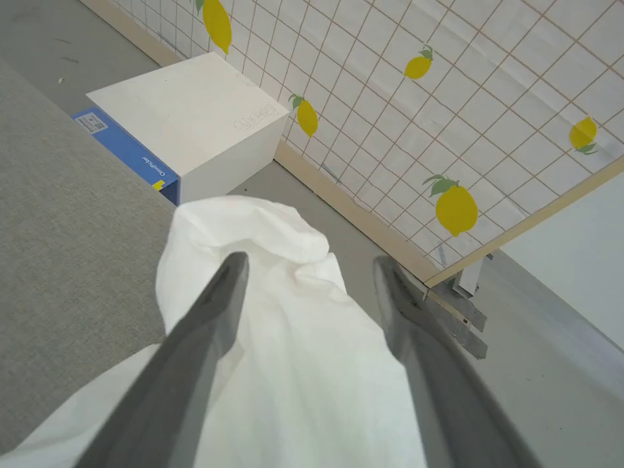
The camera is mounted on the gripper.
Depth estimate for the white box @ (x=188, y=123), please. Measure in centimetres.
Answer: It's 54.8 centimetres away.
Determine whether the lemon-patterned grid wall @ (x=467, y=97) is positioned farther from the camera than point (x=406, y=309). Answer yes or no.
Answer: Yes.
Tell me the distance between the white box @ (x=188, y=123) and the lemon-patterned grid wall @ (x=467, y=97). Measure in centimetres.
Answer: Roughly 45.2 centimetres.
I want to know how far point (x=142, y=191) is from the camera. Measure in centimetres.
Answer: About 21.6 centimetres from the camera.
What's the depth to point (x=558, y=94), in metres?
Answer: It's 0.418 metres away.
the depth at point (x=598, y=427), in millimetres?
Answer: Point (x=598, y=427) sits about 745 millimetres away.
